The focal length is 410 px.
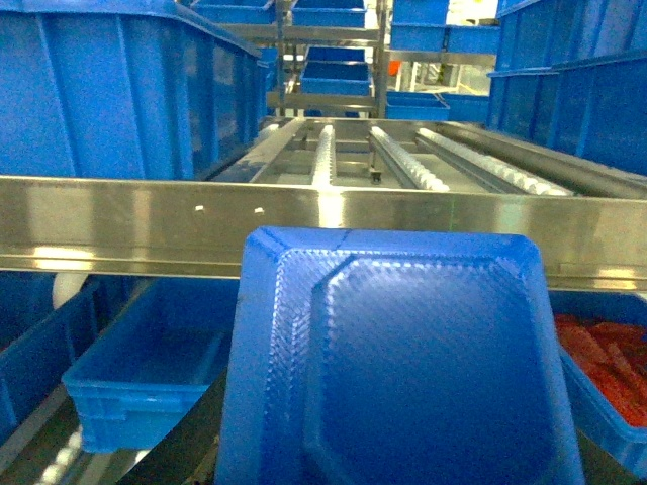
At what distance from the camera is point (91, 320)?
38.65 inches

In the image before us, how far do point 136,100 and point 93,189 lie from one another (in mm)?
89

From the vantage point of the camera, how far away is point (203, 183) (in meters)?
0.371

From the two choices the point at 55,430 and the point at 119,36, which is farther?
the point at 55,430

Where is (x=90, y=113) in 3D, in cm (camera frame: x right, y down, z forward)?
(-21.7, -12.4, 36.3)

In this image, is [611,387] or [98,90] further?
[611,387]

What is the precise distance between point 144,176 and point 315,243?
365mm

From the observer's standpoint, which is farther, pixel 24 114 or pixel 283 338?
pixel 24 114

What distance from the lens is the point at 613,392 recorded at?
2.738 feet

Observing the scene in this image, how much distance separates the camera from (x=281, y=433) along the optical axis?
0.202 ft

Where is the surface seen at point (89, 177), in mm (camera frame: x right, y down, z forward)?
(-218, -67, 364)

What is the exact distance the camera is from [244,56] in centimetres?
63.7

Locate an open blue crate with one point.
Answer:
[151, 389]

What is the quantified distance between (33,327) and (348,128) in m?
0.929

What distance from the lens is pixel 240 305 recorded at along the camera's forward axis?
0.069 meters

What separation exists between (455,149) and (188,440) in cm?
90.9

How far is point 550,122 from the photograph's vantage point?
2.785ft

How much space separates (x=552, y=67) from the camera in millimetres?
780
